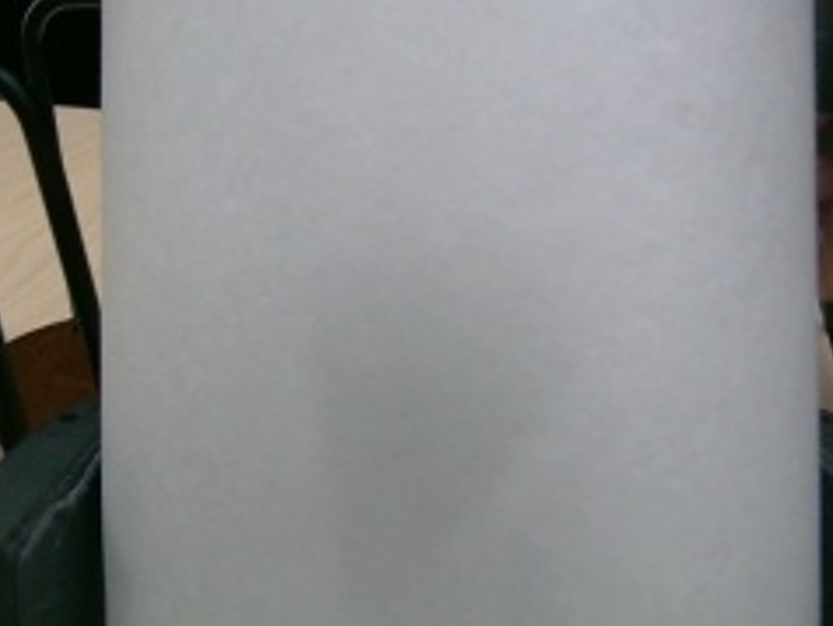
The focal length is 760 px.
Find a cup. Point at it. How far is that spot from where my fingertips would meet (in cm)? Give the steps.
Where the fingertips would meet: at (422, 435), depth ≈ 11.4 cm
Cup: at (456, 386), depth ≈ 5.4 cm
Forward = object depth - fingertip depth = 5.4 - 11.4 = -6.0 cm
Right of the fingertips ≈ -0.3 cm
Down from the fingertips ≈ -0.7 cm
Total distance = sqrt(forward^2 + right^2 + down^2) = sqrt((-6.0)^2 + (-0.3)^2 + (-0.7)^2) = 6.0 cm
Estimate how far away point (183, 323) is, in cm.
6.1
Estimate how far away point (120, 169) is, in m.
0.066
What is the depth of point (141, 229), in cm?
6.3
